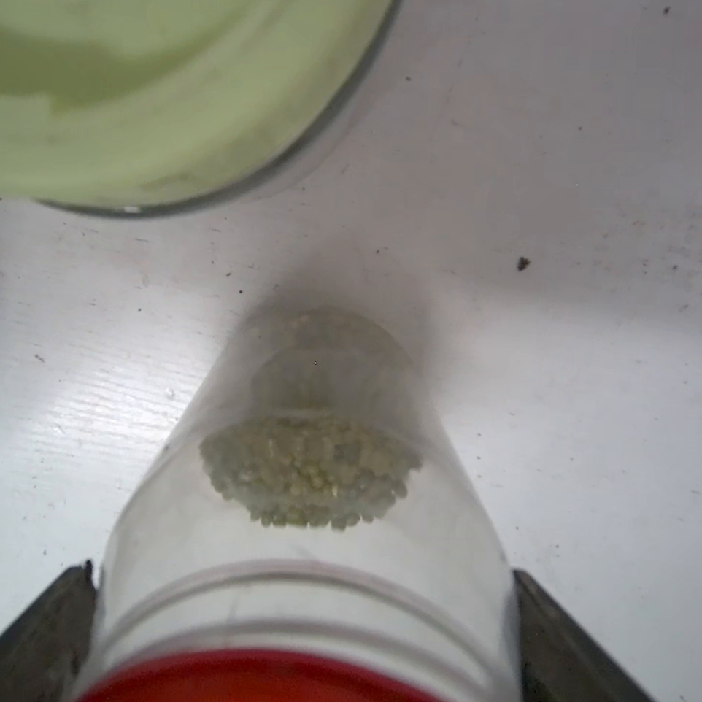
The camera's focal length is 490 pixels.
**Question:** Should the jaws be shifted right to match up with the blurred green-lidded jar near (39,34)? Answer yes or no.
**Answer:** no

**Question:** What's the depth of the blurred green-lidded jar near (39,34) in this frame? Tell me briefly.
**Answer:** Approximately 5.6 centimeters.

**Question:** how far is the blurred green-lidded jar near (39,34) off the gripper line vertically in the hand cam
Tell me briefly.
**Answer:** 9.0 centimeters up in the tool frame.

